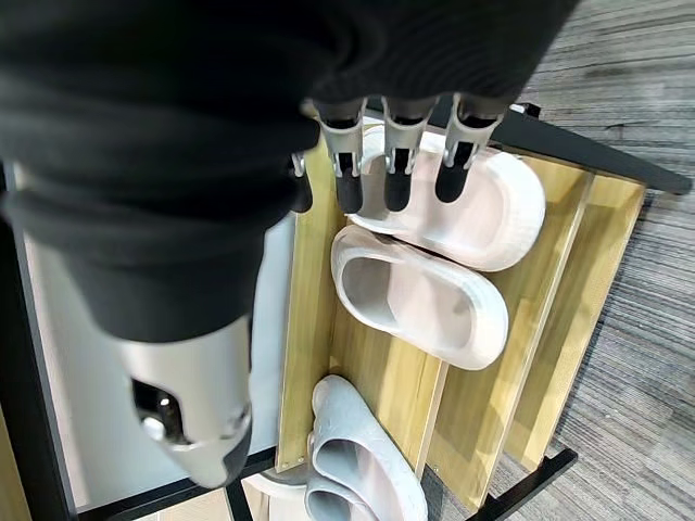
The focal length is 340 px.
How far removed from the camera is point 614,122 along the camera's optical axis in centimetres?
51.8

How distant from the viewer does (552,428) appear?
555 millimetres

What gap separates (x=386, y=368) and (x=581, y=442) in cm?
42.6

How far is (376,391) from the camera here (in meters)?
0.432

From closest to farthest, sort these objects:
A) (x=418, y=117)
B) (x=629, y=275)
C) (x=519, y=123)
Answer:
(x=418, y=117) < (x=519, y=123) < (x=629, y=275)

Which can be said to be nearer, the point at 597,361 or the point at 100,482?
the point at 100,482

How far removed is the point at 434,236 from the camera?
28.9cm

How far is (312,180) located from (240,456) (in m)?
0.359

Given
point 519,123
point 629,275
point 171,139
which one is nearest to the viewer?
point 171,139

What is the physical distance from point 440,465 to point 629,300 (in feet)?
1.292

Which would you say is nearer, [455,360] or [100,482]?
[455,360]

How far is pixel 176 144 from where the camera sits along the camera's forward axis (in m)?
0.041

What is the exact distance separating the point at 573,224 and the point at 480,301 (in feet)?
0.732

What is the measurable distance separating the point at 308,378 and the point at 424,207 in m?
0.306

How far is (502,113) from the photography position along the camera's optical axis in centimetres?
12.5

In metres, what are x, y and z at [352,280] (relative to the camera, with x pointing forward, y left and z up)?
(0.338, -0.022, -0.004)

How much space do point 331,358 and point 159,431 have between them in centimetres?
45.2

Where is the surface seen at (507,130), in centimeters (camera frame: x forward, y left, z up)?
(24.2, -12.5, 10.3)

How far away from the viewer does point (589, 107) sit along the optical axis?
0.544m

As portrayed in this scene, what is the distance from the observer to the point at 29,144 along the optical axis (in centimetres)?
3.9

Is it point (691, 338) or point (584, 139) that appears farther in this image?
point (691, 338)

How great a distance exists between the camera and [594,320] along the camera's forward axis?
0.512m

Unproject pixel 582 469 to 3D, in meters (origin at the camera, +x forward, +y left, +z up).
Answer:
(0.577, -0.426, -0.325)
